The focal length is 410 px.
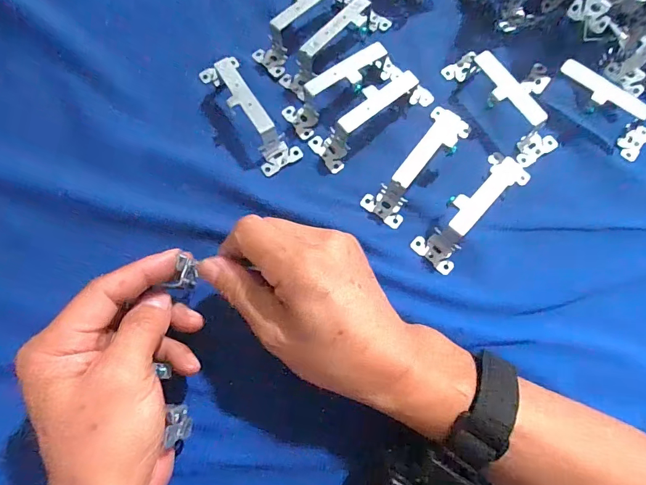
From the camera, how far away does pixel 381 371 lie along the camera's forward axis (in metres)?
0.214

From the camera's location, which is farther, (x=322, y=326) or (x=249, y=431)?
(x=249, y=431)

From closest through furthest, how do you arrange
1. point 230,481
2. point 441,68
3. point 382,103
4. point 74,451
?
point 74,451, point 230,481, point 382,103, point 441,68

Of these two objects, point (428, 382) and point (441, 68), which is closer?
point (428, 382)

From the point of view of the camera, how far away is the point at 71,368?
0.650 ft

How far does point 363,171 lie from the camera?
0.312 meters

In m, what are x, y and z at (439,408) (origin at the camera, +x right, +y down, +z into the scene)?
(0.061, 0.087, 0.212)

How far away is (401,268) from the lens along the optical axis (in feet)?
0.954

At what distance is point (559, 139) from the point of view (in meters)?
0.322

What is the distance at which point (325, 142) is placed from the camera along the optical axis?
316mm

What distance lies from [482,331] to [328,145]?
0.175 metres

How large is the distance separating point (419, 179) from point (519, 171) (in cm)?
8.0

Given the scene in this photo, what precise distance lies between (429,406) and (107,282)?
0.600ft

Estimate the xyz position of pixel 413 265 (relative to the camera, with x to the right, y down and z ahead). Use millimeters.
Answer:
(65, 16, 292)

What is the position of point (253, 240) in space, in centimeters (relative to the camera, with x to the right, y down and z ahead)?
(-3.7, -0.1, 21.7)

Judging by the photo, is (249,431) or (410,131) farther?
(410,131)

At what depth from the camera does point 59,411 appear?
0.188 m

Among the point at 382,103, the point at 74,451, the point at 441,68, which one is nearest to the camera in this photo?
the point at 74,451

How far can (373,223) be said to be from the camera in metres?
0.301

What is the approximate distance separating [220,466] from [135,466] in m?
0.076

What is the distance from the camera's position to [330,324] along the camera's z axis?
20.7 cm

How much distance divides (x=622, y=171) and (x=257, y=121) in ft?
0.924

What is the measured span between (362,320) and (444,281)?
0.332ft
